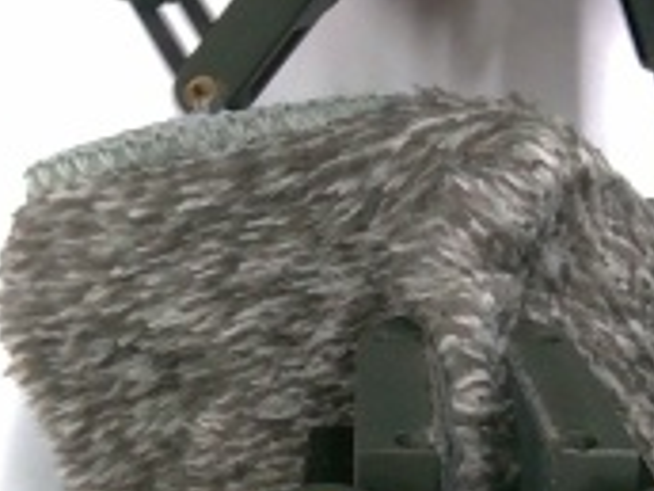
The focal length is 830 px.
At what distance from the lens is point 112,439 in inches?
4.09

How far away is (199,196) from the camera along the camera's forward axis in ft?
0.34

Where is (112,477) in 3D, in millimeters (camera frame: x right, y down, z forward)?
(-27, 29, 104)

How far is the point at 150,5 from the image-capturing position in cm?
14.3

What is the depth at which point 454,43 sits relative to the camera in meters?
0.22

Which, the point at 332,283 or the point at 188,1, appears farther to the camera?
the point at 188,1

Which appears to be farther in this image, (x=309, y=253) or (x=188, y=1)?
(x=188, y=1)

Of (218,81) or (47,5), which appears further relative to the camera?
(47,5)

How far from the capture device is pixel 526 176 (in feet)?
0.31

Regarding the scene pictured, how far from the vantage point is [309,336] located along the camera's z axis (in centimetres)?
9.5

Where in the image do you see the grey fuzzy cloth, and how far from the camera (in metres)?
[226,310], 0.100 metres

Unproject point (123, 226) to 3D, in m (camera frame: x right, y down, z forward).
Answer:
(-0.025, -0.002, 0.106)

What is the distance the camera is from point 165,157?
0.351 feet

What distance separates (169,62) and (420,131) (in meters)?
0.07

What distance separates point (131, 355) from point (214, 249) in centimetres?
1.7

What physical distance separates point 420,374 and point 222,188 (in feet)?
0.12

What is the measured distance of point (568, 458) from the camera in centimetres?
6.7
